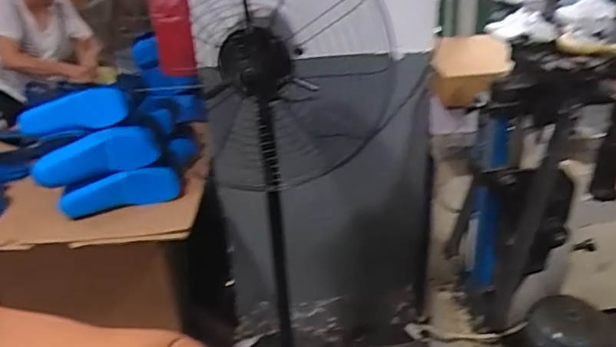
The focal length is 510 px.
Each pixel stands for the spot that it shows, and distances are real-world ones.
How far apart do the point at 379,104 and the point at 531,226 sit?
39.7cm

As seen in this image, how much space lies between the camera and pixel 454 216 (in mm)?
1291

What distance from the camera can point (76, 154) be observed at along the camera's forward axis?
132.0 centimetres

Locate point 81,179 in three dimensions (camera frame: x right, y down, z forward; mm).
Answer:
(-580, 15, 1306)

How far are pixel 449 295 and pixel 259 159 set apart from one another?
2.481 ft

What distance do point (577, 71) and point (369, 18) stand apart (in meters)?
0.374

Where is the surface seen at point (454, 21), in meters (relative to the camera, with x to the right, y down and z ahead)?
(0.498, -0.519, 1.741)

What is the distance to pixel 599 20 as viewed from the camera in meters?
2.312

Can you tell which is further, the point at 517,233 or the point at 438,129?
the point at 438,129

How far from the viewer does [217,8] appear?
901 millimetres

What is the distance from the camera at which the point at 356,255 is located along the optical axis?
159.4 cm

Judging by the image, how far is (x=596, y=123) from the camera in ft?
3.767

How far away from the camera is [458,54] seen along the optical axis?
133.7 cm

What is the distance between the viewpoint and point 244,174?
1.136m

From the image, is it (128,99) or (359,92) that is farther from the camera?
(128,99)

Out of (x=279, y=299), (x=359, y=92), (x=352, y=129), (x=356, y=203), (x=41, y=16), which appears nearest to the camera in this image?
(x=359, y=92)

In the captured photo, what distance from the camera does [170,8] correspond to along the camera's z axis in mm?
1437

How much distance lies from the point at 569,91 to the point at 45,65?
6.913ft

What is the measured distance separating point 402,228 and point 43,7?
2046mm

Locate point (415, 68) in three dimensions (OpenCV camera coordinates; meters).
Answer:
(0.279, -0.271, 1.322)

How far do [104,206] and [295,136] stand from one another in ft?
1.822

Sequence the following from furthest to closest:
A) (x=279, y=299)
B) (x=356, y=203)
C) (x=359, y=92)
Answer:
(x=279, y=299) → (x=356, y=203) → (x=359, y=92)

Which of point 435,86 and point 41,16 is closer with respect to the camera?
point 435,86
